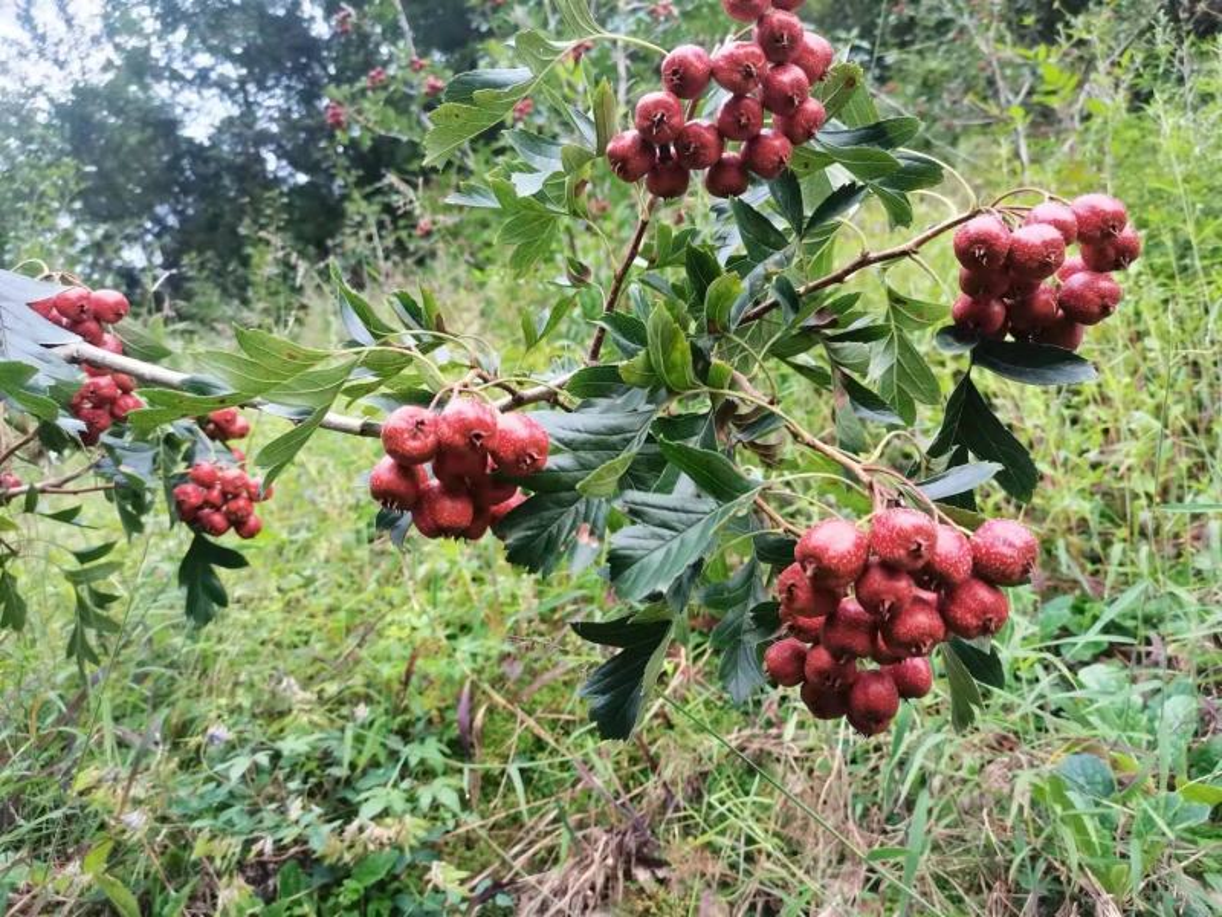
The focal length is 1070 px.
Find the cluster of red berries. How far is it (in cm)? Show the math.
Position in the image: (889, 607)
Opposite edges: (770, 677), (1024, 528)
Span in the image = sqrt((1024 - 770)**2 + (677 - 528)**2) = 294 px
Actual span ~ 8.9 cm
Depth = focal length * actual span / span in the image = 1070 * 8.9 / 294 = 32.4 cm
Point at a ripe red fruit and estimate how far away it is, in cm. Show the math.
Position in the image: (833, 552)
Opposite edges: (798, 561), (868, 544)
Span in the image = sqrt((868 - 798)**2 + (561 - 544)**2) = 72 px
Actual span ~ 2.1 cm
Depth = focal length * actual span / span in the image = 1070 * 2.1 / 72 = 31.2 cm
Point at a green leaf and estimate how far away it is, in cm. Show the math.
Position in the image: (663, 540)
Opposite edges: (611, 580), (746, 497)
Span in the image = sqrt((746 - 611)**2 + (580 - 497)**2) = 158 px
Actual span ~ 5.1 cm
Depth = focal length * actual span / span in the image = 1070 * 5.1 / 158 = 34.5 cm
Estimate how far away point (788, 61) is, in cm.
38.0
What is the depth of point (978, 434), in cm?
40.6
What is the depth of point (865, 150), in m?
0.391
